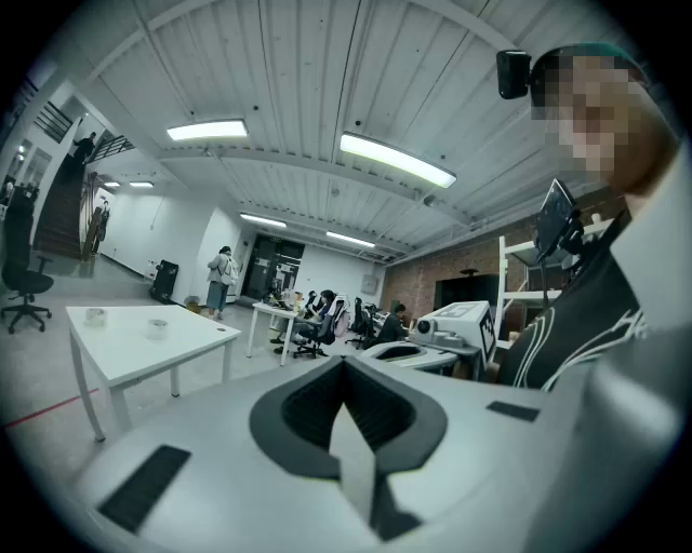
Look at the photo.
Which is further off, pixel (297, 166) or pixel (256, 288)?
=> pixel (256, 288)
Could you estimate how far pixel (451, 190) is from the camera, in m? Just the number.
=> 1.7
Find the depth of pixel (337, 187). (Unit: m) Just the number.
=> 2.2
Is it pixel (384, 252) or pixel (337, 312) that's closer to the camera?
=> pixel (337, 312)
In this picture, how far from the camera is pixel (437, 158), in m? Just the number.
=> 1.3
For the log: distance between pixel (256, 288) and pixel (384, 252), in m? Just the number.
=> 3.4
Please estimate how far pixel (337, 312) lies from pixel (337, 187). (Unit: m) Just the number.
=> 1.8
